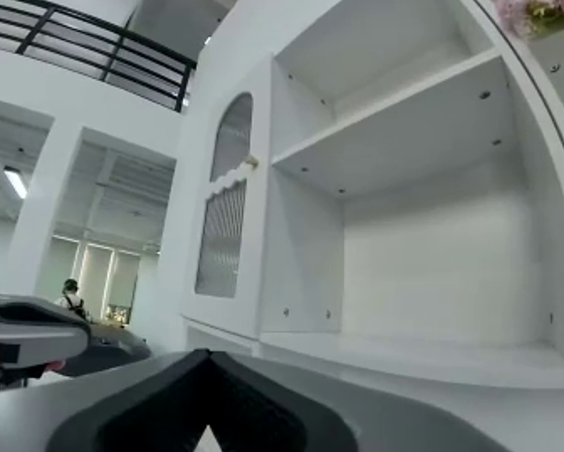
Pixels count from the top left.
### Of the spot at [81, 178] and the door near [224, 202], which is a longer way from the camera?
The spot at [81, 178].

